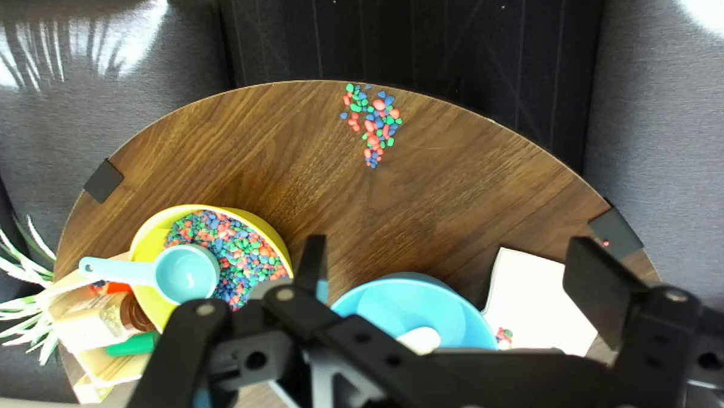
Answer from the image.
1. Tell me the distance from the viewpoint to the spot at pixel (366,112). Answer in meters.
~0.411 meters.
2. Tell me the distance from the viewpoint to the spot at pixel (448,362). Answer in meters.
~0.090 meters.
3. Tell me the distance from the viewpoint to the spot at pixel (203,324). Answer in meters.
~0.101 meters.
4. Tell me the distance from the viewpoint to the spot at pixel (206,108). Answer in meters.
~0.440 meters.
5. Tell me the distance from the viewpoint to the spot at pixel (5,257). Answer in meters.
~1.395 meters.
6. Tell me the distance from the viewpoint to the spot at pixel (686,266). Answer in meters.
~1.030 meters.
